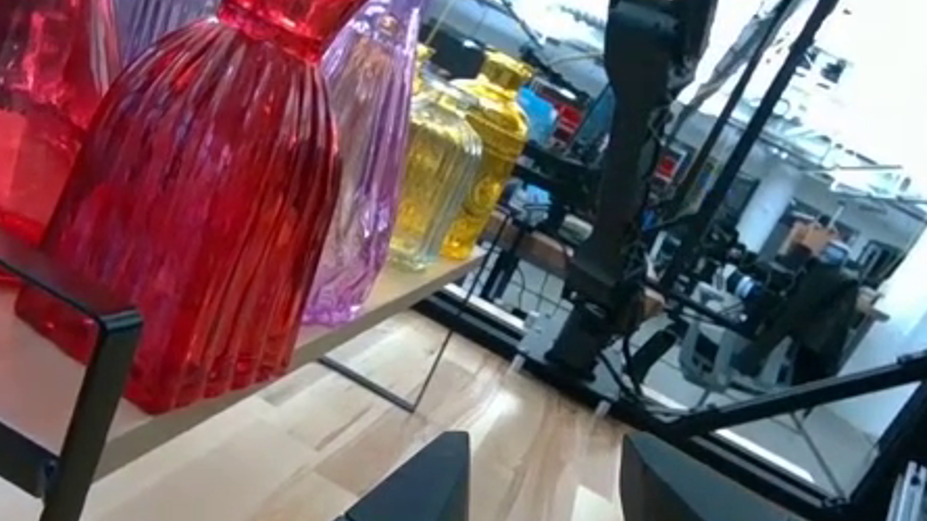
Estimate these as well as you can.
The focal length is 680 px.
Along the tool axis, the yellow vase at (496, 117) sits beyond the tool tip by 32.1 cm.
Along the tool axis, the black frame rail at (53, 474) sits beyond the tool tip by 2.1 cm.
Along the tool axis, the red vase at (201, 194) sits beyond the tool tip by 6.1 cm.
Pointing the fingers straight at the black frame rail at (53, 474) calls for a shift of 9.9 cm to the left and 1.5 cm down.
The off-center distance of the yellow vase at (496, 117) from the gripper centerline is 1.0 cm to the left.
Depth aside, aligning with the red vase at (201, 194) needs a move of 7.8 cm to the left and 3.5 cm up.
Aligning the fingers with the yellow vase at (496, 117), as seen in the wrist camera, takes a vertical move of 4.6 cm up.
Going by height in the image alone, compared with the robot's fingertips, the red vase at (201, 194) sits higher.
